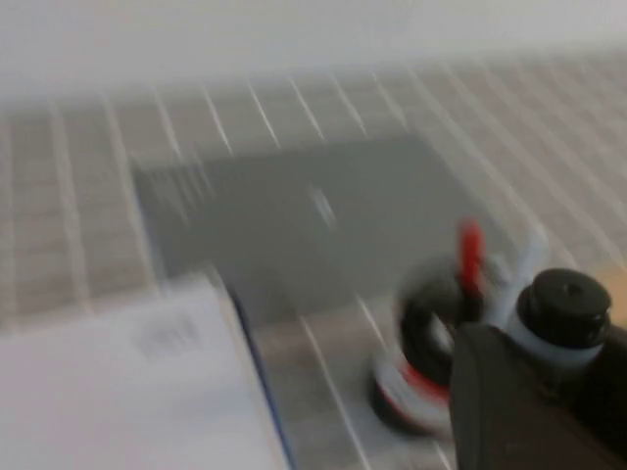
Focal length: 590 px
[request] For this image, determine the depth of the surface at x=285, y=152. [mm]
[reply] The depth is 567mm.
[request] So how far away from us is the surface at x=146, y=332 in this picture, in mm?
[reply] 353mm or so.
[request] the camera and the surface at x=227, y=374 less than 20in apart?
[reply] Yes.
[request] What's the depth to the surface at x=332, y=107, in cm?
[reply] Its depth is about 63.1cm.
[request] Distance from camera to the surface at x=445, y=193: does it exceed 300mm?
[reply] Yes.
